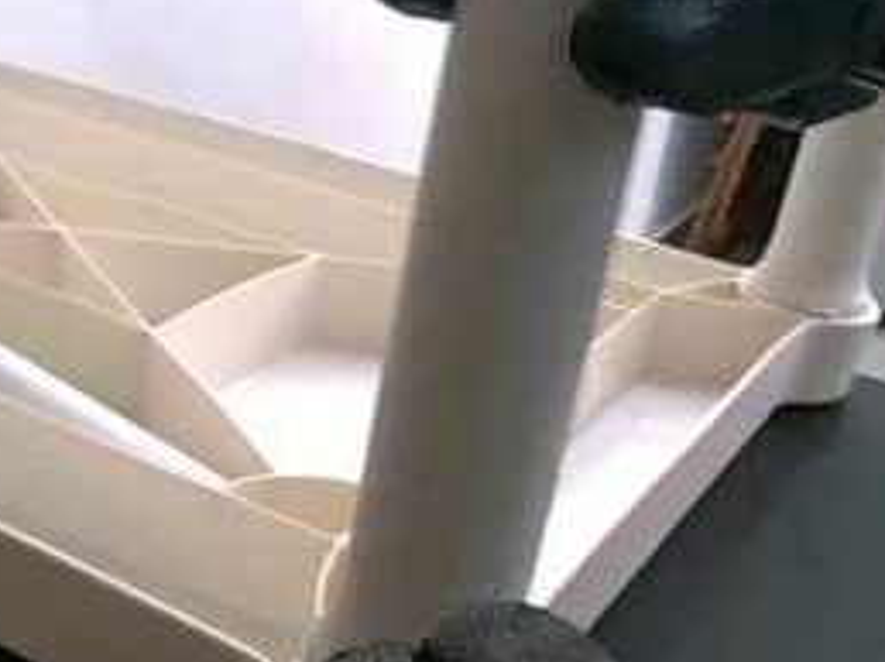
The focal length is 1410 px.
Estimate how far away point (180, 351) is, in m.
0.448
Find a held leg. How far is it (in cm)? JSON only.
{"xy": [516, 221], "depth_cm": 22.0}
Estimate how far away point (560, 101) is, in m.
0.211
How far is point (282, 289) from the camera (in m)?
0.504
